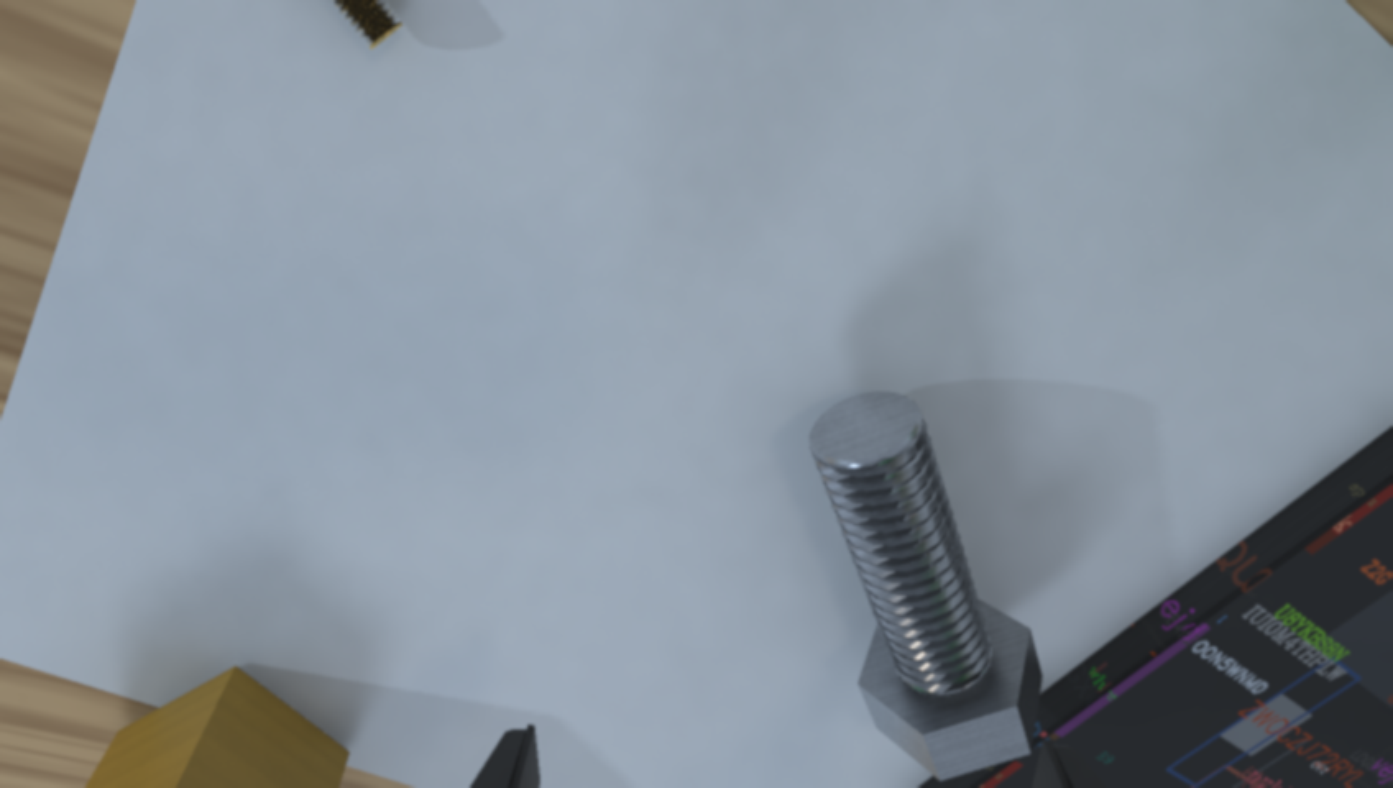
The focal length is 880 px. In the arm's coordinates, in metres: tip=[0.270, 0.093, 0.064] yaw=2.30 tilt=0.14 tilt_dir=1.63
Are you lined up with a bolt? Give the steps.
Bolt: pixel (924, 596)
Spot straight below the gripper: (742, 533)
Error right in the image ≈ 0.029 m
Error up in the image ≈ 0.004 m
Image right, in the arm's axes = (cos(yaw), sin(yaw)) = (cos(2.30), sin(2.30)) = (-0.666, 0.746)
Image up, in the arm's axes = (-sin(yaw), cos(yaw)) = (-0.746, -0.666)
Move = error right × image right + error up × image up = 0.029 × (-0.666, 0.746) + 0.004 × (-0.746, -0.666) = (-0.022, 0.019) m
Target = tip + move = (0.270, 0.093) + (-0.022, 0.019) = (0.248, 0.112) m
Length of the move = √((-0.022)² + 0.019²) = 0.029 m
Lined up (within 0.02 m)? 0.029 ≥ 0.02, so no
